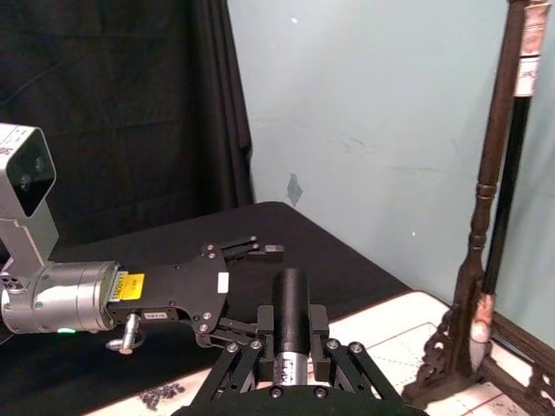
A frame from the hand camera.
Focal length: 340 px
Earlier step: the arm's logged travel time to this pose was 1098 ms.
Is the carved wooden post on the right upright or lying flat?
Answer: upright
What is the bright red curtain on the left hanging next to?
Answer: The curtain is black, not red, and it hangs next to a pale blue wall.
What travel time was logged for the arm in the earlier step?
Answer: 1098 ms
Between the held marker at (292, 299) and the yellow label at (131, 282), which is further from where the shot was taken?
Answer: the yellow label
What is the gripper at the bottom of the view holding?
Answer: a black cylindrical object
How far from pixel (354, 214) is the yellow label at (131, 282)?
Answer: 0.378 meters
